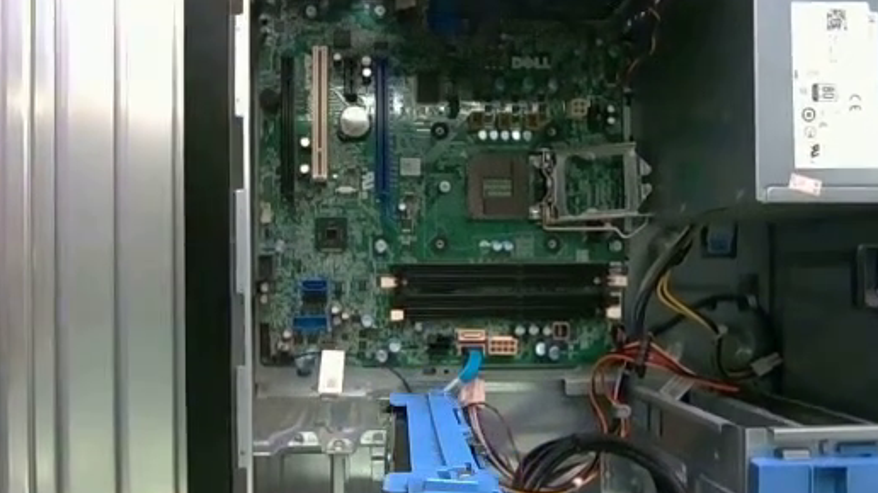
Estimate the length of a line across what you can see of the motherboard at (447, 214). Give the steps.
True span ≈ 21.6 cm
Opposite edges: (447, 36), (447, 362)
Span in pixels = 362 − 36 = 326 px
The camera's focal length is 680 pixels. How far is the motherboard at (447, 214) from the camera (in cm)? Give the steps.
Depth = focal length × true span / span in pixels = 680 × 21.6 / 326 = 45.1 cm
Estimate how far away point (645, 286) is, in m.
0.44
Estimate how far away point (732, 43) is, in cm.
32.9
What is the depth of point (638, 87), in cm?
44.3
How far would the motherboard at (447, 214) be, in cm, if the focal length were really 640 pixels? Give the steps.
Depth = focal length × true span / span in pixels = 640 × 21.6 / 326 = 42.4 cm
